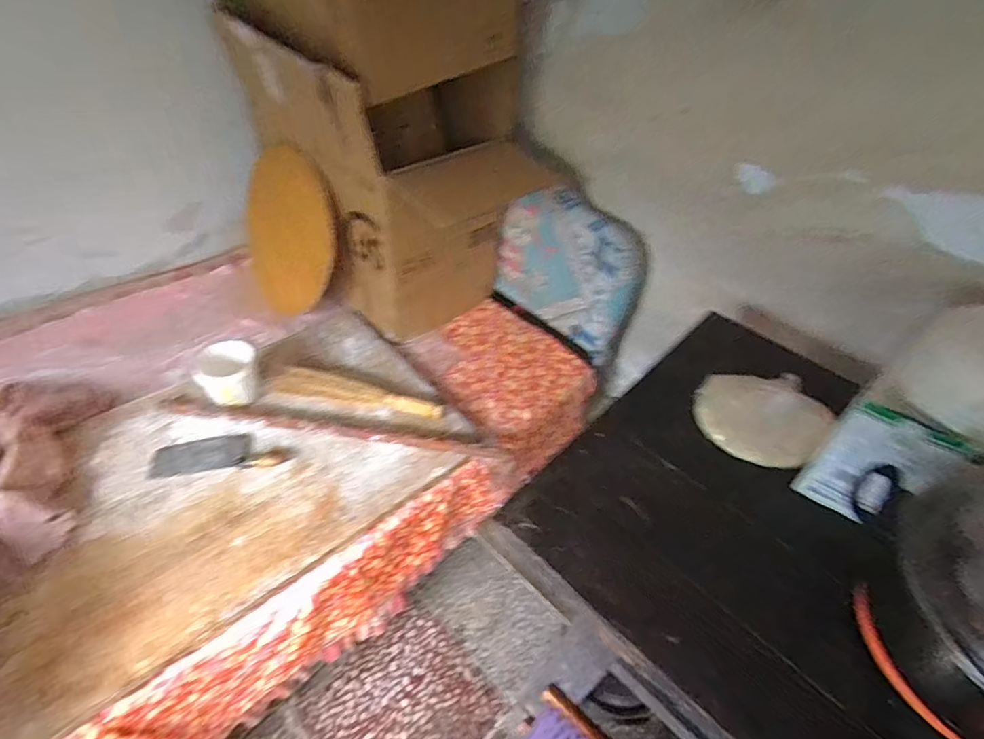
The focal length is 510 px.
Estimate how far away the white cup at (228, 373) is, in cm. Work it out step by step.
Edge pixels: (225, 340), (225, 406)
Actual size ≈ 16.1 cm
Size in the image = 406 - 340 = 66 px
Distance = focal length * actual size / size in the image = 510 * 16.1 / 66 = 124.4 cm
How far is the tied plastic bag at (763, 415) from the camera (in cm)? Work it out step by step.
Edge pixels: (693, 417), (836, 417)
Actual size ≈ 25.2 cm
Size in the image = 836 - 693 = 143 px
Distance = focal length * actual size / size in the image = 510 * 25.2 / 143 = 89.9 cm
